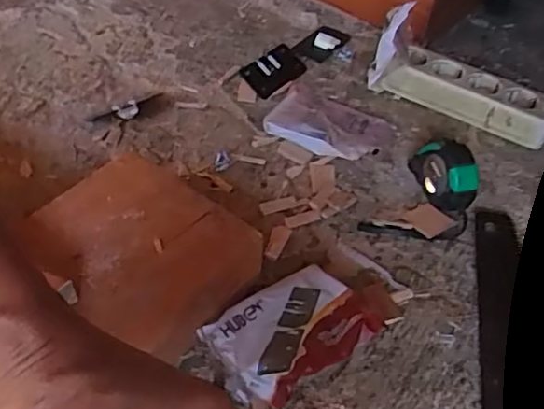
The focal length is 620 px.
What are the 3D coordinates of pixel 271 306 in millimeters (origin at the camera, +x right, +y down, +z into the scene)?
(-1, 83, 510)

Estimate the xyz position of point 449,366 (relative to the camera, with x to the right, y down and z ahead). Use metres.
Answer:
(0.142, 0.129, 0.497)

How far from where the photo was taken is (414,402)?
477mm

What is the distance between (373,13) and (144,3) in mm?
320

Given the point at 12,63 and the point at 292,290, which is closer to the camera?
the point at 292,290

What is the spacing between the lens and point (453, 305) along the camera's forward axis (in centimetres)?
53.8

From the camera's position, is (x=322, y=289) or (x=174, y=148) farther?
(x=174, y=148)

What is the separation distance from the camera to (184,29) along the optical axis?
81.1 cm

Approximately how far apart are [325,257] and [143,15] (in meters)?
0.451

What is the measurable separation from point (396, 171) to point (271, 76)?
193 mm

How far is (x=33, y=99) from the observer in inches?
27.52

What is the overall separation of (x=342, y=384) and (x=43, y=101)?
454 millimetres

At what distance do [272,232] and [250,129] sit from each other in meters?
0.160

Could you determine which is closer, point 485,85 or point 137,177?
point 137,177

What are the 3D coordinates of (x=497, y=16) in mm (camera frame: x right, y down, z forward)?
(328, -273, 894)

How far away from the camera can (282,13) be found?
0.860 metres

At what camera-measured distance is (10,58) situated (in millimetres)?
751

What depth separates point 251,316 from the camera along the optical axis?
0.501 meters

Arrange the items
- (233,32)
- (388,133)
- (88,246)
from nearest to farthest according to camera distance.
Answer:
(88,246) < (388,133) < (233,32)

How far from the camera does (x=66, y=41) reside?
77.8cm

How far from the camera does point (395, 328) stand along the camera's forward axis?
0.517 meters

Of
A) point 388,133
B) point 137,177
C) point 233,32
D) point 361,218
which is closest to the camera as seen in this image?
point 137,177

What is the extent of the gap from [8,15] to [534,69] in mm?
694
